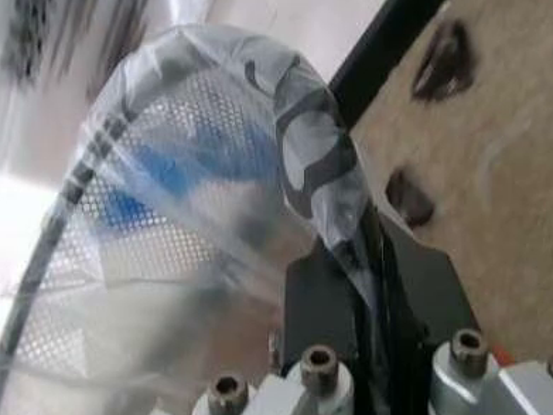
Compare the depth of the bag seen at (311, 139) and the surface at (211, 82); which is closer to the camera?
bag seen at (311, 139)
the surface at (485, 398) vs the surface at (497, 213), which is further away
surface at (497, 213)
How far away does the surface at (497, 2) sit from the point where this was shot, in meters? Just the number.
0.394
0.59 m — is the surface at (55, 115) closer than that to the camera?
Yes.
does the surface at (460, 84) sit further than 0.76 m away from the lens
No.
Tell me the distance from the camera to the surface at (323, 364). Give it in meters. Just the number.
0.087
